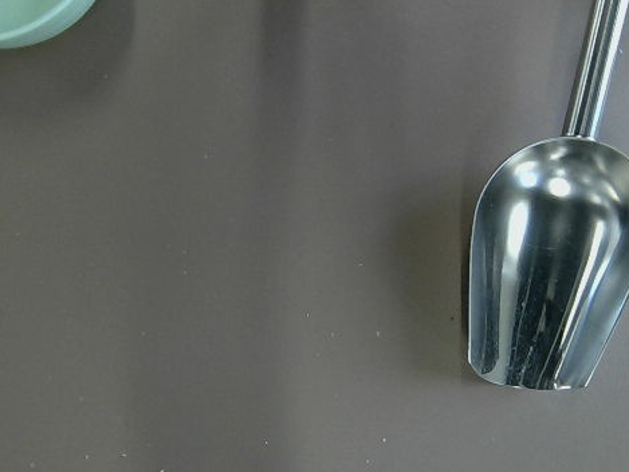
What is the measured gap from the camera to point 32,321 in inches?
14.99

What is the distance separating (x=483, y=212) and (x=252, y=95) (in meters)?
0.15

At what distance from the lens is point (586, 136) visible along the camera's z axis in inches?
12.63

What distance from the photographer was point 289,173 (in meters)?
0.38

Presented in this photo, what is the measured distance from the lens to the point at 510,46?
37.0cm

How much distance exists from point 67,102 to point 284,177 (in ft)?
0.45

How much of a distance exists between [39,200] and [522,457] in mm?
328

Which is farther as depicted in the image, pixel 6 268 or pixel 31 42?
pixel 6 268

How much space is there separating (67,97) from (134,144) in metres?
0.05

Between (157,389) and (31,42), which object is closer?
(31,42)

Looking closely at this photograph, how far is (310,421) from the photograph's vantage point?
369 mm

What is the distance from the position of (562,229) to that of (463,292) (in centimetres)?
6.8

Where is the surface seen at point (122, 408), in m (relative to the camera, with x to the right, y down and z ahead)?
(-0.114, 0.103, 0.376)

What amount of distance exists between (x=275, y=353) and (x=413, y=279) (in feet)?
0.31

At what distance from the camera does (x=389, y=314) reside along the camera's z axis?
36.9 centimetres

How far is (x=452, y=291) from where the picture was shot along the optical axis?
1.203ft

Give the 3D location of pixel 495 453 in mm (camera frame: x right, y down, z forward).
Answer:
(108, 131, 362)

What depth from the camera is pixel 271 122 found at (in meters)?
0.38

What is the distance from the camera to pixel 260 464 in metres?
0.37

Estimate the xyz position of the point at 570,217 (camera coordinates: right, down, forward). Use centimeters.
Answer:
(14.3, -1.0, 33.7)

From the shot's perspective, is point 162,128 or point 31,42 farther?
point 162,128
